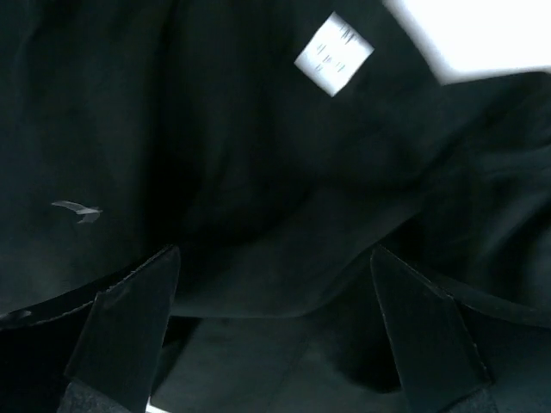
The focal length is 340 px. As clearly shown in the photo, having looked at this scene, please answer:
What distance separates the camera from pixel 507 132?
173 mm

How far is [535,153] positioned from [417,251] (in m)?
0.075

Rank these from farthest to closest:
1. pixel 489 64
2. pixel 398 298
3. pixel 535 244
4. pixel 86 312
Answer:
pixel 489 64 > pixel 535 244 > pixel 398 298 > pixel 86 312

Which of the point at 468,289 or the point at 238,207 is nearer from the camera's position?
the point at 468,289

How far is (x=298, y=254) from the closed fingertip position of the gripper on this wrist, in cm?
2.2

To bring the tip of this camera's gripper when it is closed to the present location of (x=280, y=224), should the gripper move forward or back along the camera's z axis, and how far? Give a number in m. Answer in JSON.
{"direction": "forward", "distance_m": 0.029}

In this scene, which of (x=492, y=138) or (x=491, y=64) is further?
(x=491, y=64)

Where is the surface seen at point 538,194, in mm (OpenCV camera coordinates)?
(129, -8, 166)

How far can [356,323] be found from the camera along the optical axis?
0.190 m

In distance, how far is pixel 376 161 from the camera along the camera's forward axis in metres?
0.201

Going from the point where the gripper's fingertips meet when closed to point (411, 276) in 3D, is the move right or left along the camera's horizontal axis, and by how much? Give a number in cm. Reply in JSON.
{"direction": "right", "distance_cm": 4.4}

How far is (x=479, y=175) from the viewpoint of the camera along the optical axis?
17.2cm

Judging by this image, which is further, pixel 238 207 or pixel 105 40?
pixel 238 207

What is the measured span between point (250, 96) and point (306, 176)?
0.177 ft

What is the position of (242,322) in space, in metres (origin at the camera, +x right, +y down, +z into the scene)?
(-0.020, 0.062, 0.186)

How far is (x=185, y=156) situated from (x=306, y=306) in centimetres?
9.5

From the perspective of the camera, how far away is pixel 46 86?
13.1 centimetres

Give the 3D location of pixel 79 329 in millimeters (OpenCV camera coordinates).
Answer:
(-45, 27, 75)

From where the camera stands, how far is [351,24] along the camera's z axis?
0.194 meters

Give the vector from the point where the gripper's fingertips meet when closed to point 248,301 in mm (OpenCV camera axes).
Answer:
(-12, 23, 8)

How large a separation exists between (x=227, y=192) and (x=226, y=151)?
0.070 ft

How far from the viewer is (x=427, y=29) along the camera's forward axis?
8.26 inches

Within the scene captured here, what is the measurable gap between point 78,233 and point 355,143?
15.2 cm

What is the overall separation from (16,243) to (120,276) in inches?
2.47

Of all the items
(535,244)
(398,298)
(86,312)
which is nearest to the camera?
(86,312)

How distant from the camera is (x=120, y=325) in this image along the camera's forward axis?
0.307ft

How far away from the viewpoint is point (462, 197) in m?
0.176
